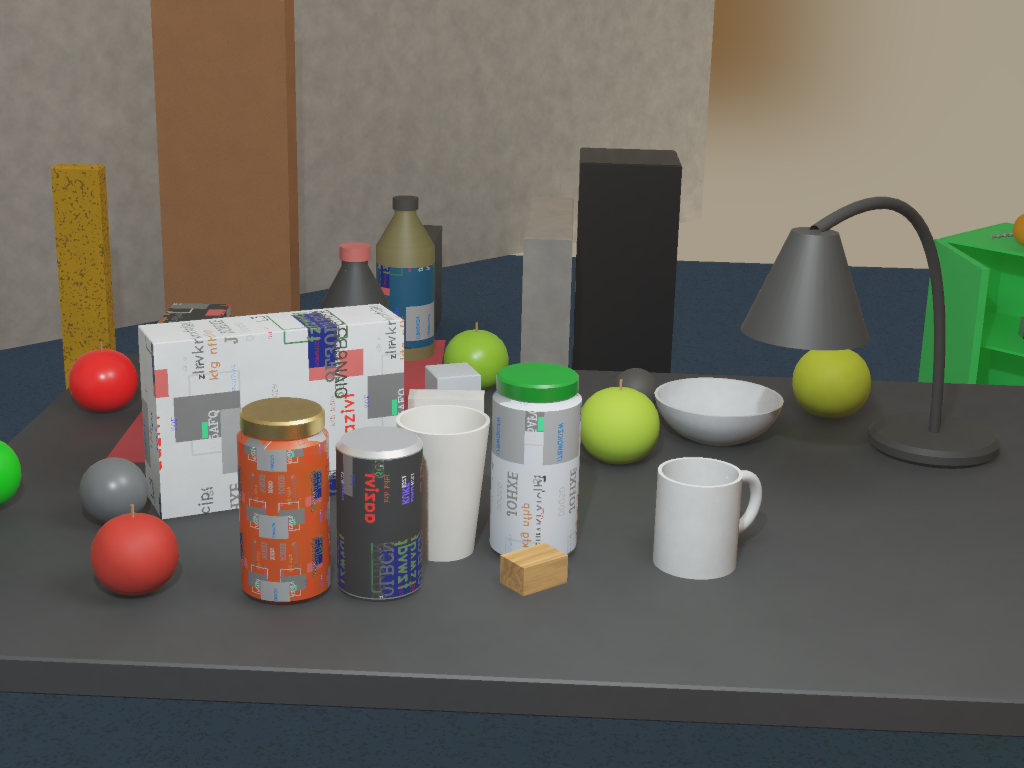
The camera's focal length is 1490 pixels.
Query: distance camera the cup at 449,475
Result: 3.9 feet.
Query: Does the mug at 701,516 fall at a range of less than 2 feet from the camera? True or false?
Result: False.
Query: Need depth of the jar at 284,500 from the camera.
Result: 3.6 feet.
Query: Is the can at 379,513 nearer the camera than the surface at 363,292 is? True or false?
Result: True.
